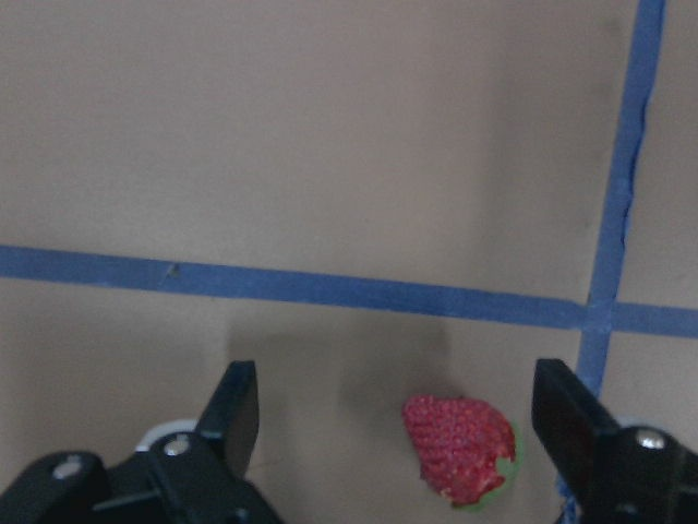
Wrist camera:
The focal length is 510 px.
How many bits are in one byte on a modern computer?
Eight bits
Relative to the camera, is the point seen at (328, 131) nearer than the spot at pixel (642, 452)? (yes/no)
no
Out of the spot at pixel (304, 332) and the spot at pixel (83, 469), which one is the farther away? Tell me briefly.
The spot at pixel (304, 332), by depth.
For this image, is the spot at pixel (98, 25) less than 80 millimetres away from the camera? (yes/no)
no
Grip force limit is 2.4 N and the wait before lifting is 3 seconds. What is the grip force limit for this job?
The grip force limit is 2.4 N.
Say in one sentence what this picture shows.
A red, strawberry-like object with a green end lies on a tan surface marked with blue strips, with black gripper fingers on either side of the view.
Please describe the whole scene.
The view looks down on a plain tan surface crossed by two blue strips that look like tape. Near the bottom, a bumpy red object with a green edge, resembling a strawberry, sits between two black gripper fingers. Part of something white shows behind the left finger.
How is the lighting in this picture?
Dim and fairly even
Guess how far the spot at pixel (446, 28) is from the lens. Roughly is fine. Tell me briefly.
Around 153 millimetres.
